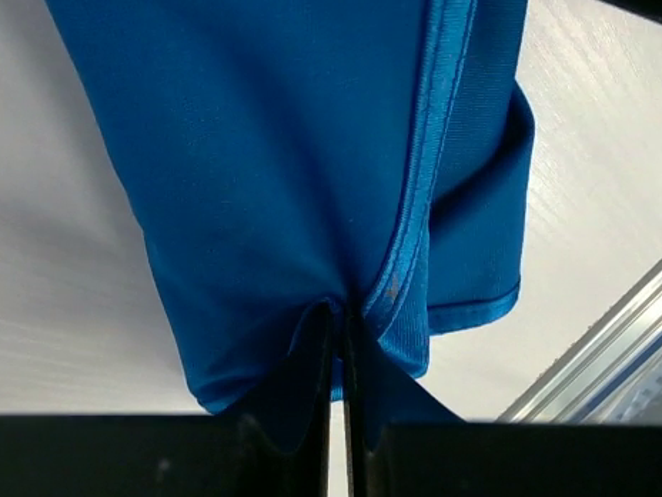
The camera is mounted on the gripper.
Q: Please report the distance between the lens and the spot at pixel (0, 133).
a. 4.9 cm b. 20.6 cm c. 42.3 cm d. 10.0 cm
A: d
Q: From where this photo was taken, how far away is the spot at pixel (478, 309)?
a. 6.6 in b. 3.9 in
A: a
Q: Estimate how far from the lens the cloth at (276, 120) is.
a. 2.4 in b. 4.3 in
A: b
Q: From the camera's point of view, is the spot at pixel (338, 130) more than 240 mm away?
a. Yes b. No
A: b
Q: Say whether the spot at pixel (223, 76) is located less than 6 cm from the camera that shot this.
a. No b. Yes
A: a
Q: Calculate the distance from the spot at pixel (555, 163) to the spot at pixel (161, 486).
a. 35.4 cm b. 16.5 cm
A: b
